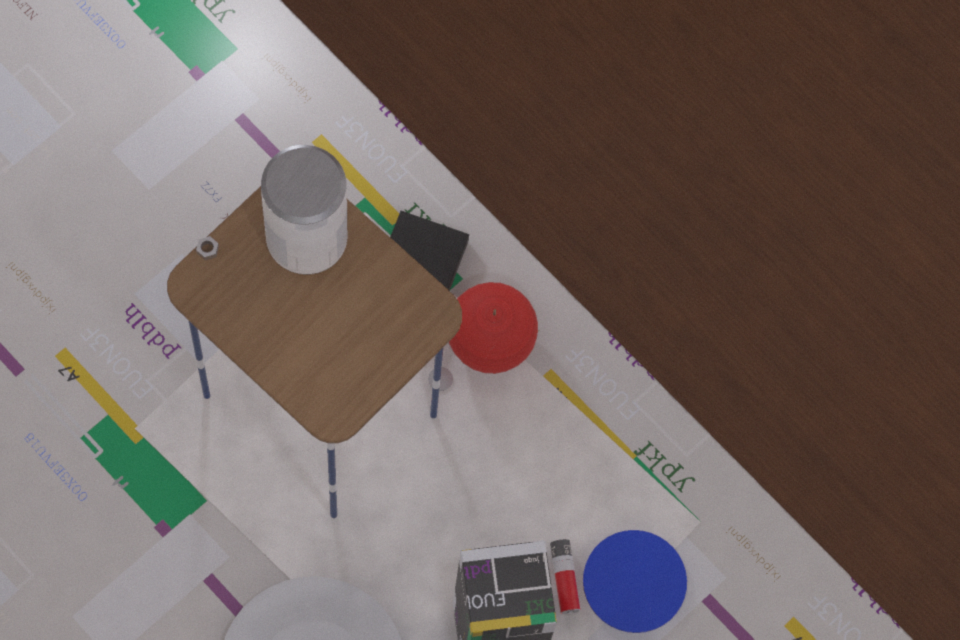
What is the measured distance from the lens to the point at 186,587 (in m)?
2.295

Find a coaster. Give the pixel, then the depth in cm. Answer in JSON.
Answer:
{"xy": [635, 581], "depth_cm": 230.9}

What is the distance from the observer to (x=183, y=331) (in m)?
2.372

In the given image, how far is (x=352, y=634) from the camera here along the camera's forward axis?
228.2 centimetres

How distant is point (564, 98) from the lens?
328.2cm

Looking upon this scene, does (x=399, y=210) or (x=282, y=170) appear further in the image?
(x=399, y=210)

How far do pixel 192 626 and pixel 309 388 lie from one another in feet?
1.117

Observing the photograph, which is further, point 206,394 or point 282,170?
point 206,394

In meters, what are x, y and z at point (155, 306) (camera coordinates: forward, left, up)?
(2.379, 0.301, 0.013)

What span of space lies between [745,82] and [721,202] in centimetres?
17.0

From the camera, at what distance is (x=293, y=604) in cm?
228.2

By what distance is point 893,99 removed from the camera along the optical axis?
3301 millimetres

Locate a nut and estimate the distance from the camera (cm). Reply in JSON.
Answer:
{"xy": [205, 242], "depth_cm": 208.2}

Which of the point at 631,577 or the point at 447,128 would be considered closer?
the point at 631,577

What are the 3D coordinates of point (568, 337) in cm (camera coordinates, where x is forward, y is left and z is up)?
(238.6, -8.2, -1.6)

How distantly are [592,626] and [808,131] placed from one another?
3.791ft

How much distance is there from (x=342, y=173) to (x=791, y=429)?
4.236 ft

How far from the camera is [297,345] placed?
2.062 meters

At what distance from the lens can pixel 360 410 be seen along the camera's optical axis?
2.047m
